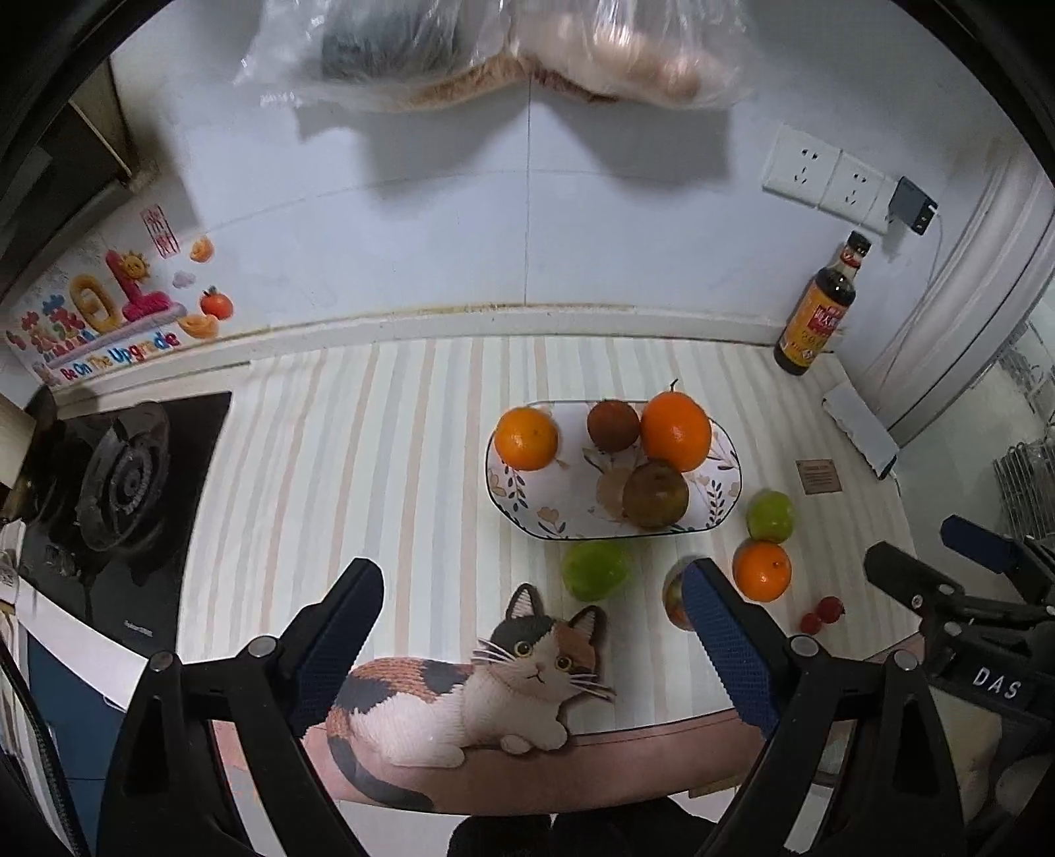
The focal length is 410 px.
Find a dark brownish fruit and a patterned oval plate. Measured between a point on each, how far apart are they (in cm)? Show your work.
Dark brownish fruit: at (613, 424), depth ≈ 39.5 cm
Patterned oval plate: at (573, 498), depth ≈ 40.4 cm
Offset across the image ≈ 8.4 cm
Depth offset = 40.4 - 39.5 = 0.9 cm
Straight-line distance = sqrt(offset across the image^2 + depth offset^2) = sqrt(8.4^2 + 0.9^2) = 8.4 cm
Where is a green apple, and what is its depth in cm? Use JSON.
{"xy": [771, 513], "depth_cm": 36.2}
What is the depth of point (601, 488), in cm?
41.1
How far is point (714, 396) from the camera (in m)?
0.486
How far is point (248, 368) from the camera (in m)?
0.493
